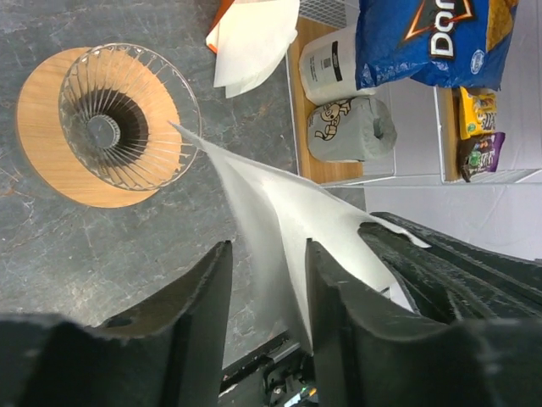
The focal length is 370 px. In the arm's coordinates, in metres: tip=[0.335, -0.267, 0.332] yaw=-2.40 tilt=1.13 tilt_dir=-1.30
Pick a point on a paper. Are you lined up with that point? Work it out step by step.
Paper: pixel (288, 212)
Where the gripper would land, going straight down: (58, 235)
Offset right in the image ≈ 0.006 m
Offset up in the image ≈ 0.015 m
Image right, in the arm's axes = (cos(yaw), sin(yaw)) = (cos(-2.40), sin(-2.40)) = (-0.737, -0.675)
Image up, in the arm's axes = (-sin(yaw), cos(yaw)) = (0.675, -0.737)
Move = offset right × image right + offset up × image up = 0.006 × (-0.737, -0.675) + 0.015 × (0.675, -0.737) = (0.006, -0.015) m
Target = tip + move = (0.335, -0.267) + (0.006, -0.015) = (0.341, -0.282) m
Length of the move = √(0.006² + (-0.015)²) = 0.016 m
Lined up (within 0.02 m)? 0.016 < 0.02, so yes
